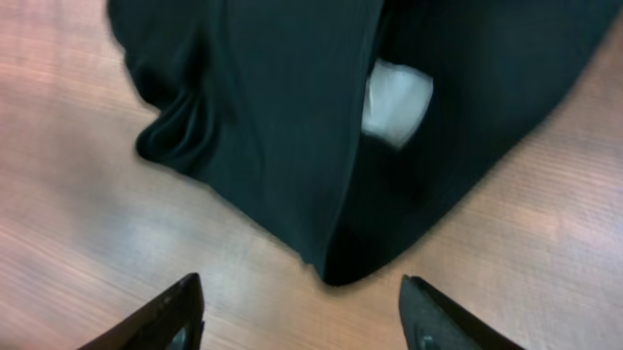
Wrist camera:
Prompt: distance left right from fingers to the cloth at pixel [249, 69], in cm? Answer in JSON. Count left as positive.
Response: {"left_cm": 3.8}

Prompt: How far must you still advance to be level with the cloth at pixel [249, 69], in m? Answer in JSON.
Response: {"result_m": 0.136}

